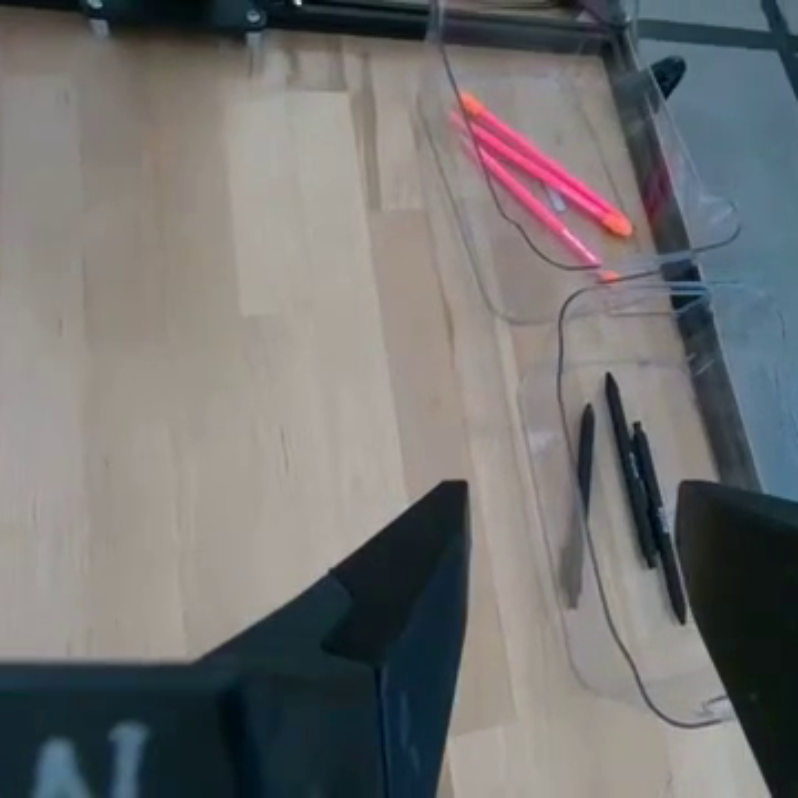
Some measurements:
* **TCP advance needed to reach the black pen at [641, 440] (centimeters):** 40
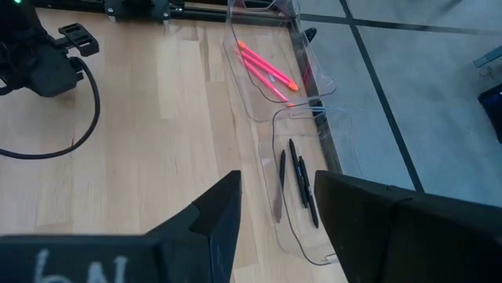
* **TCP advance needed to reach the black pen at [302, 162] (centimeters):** 39
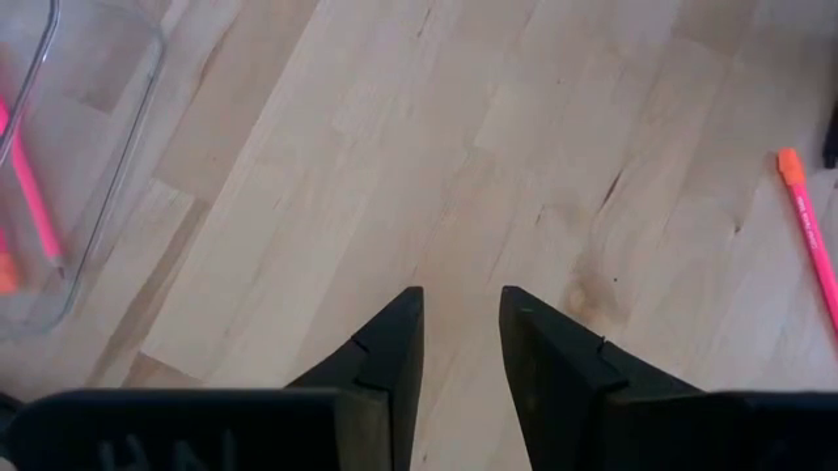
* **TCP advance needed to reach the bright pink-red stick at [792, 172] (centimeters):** 19
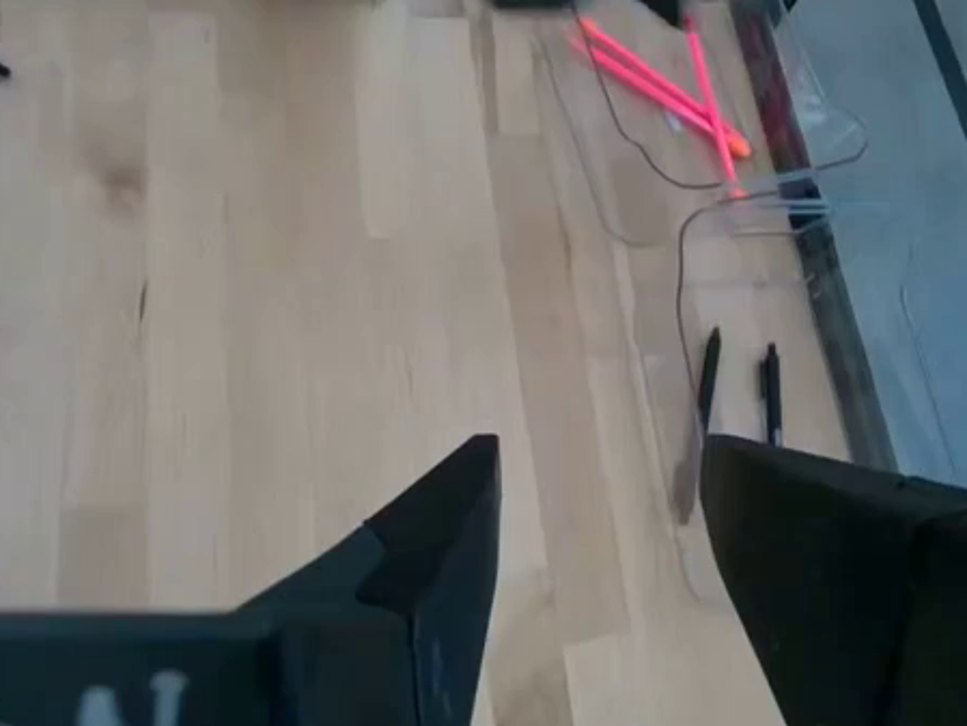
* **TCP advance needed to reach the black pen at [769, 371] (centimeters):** 39
